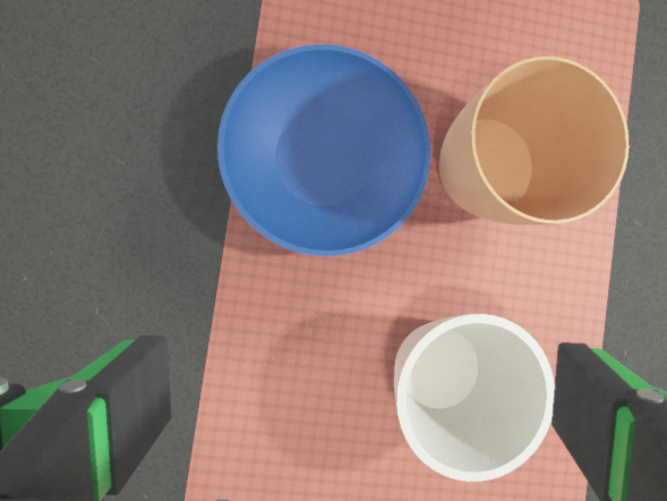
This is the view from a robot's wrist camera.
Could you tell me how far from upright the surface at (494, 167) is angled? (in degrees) 90 degrees
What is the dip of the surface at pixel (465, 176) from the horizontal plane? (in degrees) 88 degrees
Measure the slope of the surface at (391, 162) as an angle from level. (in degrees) 40 degrees
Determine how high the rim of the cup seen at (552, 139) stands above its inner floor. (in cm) 9.2 cm
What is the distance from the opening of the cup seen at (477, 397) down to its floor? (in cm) 7.2 cm
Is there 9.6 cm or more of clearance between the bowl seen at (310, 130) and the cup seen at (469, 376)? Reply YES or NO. NO
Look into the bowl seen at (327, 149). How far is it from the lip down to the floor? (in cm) 3.1 cm
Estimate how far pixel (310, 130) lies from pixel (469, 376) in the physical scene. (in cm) 20.2 cm
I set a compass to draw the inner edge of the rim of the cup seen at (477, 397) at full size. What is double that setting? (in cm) 8.2 cm
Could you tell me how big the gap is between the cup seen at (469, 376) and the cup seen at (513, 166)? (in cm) 5.5 cm
